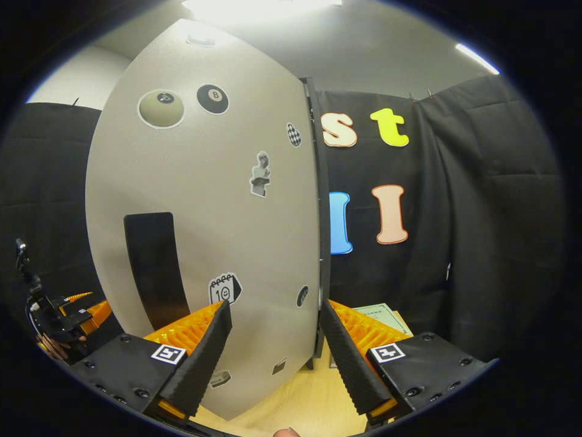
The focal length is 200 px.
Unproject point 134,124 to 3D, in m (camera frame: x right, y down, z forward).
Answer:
(-0.113, -0.082, 0.092)

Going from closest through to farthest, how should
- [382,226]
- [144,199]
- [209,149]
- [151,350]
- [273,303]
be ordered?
[151,350] → [144,199] → [209,149] → [273,303] → [382,226]

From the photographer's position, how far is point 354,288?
2.625 feet

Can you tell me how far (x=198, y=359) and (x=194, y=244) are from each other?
4.27 inches

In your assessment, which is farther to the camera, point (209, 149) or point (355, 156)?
point (355, 156)

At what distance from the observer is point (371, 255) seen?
0.797 meters

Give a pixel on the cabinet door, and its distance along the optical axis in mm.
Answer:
[213,230], 165 mm

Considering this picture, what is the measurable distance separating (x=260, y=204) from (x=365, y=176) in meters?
0.723

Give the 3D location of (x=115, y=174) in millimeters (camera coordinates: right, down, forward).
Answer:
(-117, -35, 87)

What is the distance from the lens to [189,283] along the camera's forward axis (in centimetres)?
13.9

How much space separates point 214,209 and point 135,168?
83 mm

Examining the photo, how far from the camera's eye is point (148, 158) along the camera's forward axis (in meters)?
0.109

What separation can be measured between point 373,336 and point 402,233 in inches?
32.71

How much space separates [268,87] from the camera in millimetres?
233

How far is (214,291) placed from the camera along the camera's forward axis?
0.534 feet

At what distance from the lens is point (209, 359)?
0.071 m

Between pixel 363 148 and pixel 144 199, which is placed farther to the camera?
pixel 363 148

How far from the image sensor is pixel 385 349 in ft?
0.204
